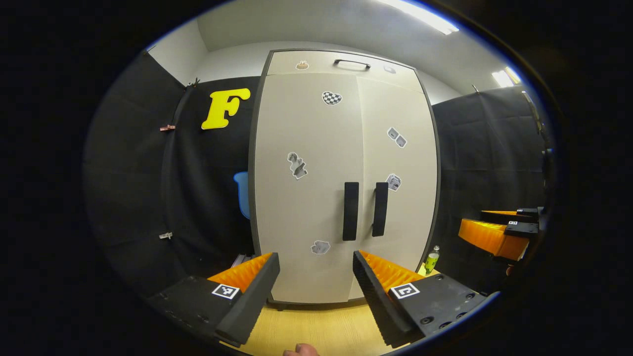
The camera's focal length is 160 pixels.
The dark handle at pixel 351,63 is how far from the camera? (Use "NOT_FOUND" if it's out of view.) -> Roughly 35.5 cm.
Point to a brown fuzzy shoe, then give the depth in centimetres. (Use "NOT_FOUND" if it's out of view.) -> NOT_FOUND
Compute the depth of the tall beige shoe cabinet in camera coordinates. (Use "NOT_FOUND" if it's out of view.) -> That's 36.8 cm.
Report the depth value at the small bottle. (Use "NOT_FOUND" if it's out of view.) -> 55.8 cm.
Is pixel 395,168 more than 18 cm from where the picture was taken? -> yes
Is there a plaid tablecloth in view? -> no
